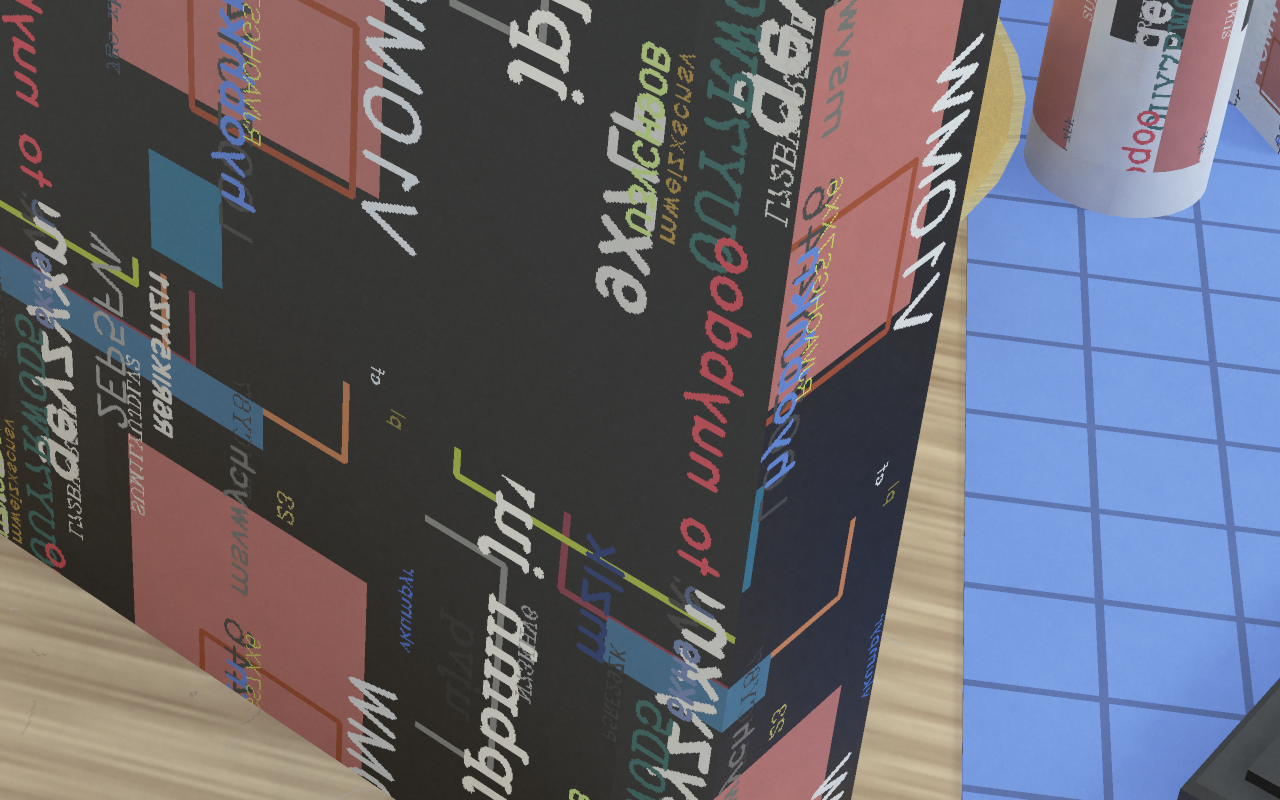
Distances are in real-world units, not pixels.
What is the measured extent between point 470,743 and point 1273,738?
171 millimetres

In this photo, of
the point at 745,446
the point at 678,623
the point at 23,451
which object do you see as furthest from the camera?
the point at 23,451

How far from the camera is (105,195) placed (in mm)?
540

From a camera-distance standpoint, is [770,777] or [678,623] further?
[770,777]

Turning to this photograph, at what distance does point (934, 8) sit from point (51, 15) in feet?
0.593

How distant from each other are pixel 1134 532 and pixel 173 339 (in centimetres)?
23.9

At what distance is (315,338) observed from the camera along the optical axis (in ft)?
1.700

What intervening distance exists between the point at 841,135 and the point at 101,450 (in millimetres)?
218

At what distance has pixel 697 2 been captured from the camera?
0.419 m

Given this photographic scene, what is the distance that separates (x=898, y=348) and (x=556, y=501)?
0.066 metres

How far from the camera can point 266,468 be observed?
0.548 m

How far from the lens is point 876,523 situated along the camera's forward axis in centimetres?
51.0

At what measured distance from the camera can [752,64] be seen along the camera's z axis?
1.372 ft

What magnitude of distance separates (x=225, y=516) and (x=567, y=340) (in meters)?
0.121

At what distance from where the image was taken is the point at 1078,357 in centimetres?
71.1

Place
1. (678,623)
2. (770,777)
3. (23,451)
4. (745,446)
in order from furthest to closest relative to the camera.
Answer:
1. (23,451)
2. (770,777)
3. (678,623)
4. (745,446)

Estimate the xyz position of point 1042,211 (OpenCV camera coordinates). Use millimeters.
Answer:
(110, -51, 762)

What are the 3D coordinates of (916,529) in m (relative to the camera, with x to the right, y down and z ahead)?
(0.065, 0.030, 0.655)

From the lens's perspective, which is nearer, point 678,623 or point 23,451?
point 678,623

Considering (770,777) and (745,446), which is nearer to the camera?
(745,446)

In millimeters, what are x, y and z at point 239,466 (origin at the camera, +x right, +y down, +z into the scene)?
(-79, 13, 553)

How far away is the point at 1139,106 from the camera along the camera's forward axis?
29.18 inches

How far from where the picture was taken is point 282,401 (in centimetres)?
53.4
